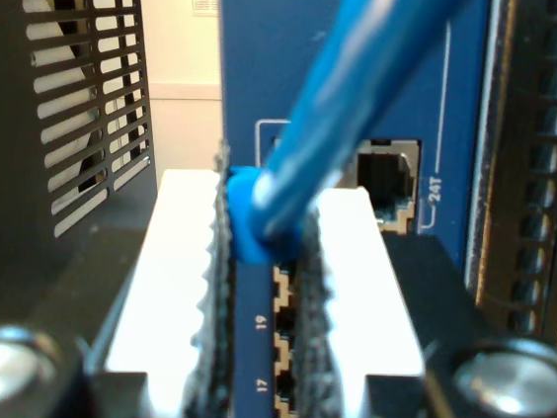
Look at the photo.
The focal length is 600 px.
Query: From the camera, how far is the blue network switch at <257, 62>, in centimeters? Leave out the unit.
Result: 11.1
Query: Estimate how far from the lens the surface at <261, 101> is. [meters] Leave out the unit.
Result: 0.113
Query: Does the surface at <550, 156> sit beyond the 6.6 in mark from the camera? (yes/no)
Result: no
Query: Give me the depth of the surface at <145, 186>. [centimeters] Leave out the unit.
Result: 54.4
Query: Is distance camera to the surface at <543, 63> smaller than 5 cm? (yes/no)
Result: no
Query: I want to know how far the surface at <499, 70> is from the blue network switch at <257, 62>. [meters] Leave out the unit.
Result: 0.042
